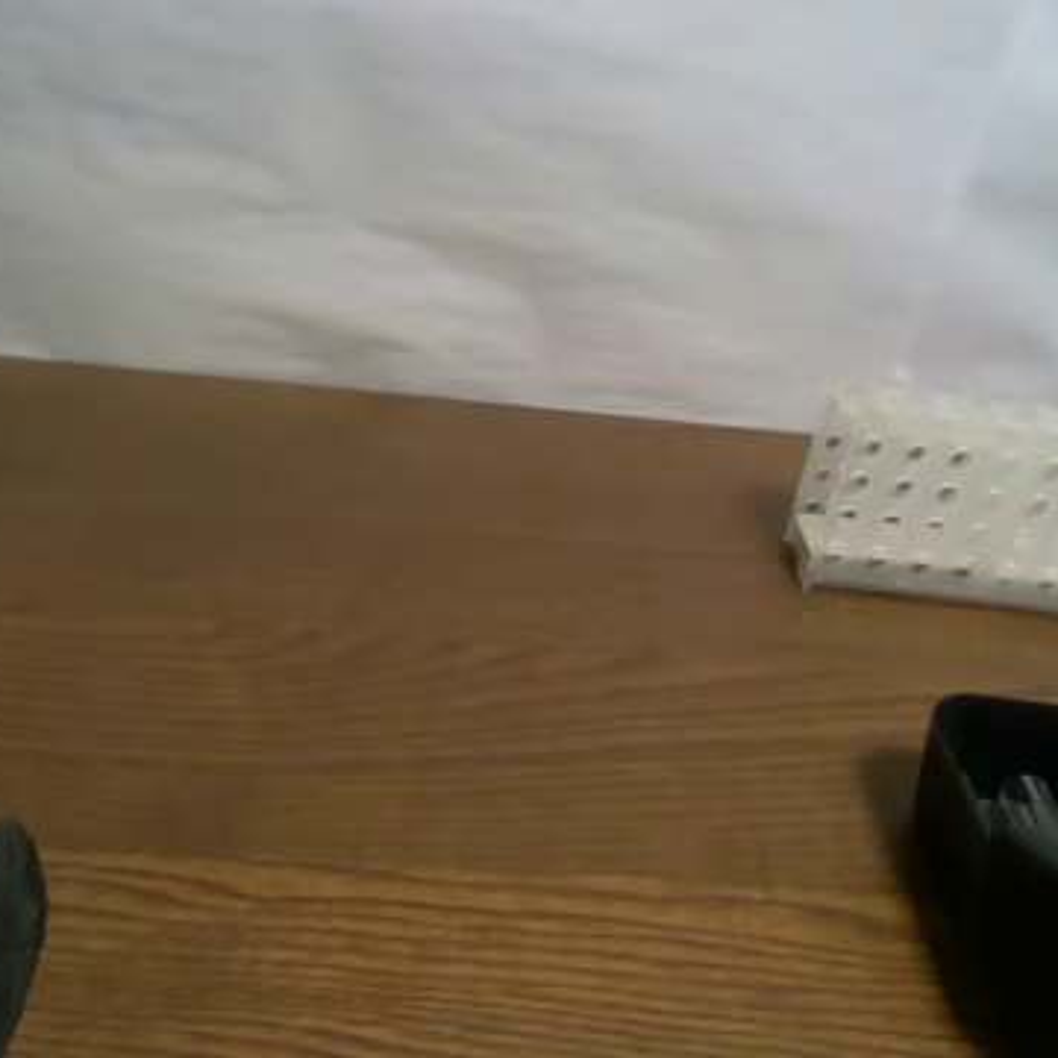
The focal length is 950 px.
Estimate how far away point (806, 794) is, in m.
0.356
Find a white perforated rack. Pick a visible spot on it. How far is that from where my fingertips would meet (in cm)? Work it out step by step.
Where the fingertips would meet: at (503, 883), depth ~ 9.7 cm
White perforated rack: at (974, 501), depth ~ 46.7 cm
Forward = object depth - fingertip depth = 46.7 - 9.7 = 37.0 cm
Right of the fingertips ~ 23.2 cm
Down from the fingertips ~ -5.1 cm
Straight-line distance = sqrt(forward**2 + right**2 + down**2) = sqrt(37.0**2 + 23.2**2 + (-5.1)**2) = 44.0 cm
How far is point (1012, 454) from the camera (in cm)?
45.4
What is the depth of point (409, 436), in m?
0.578
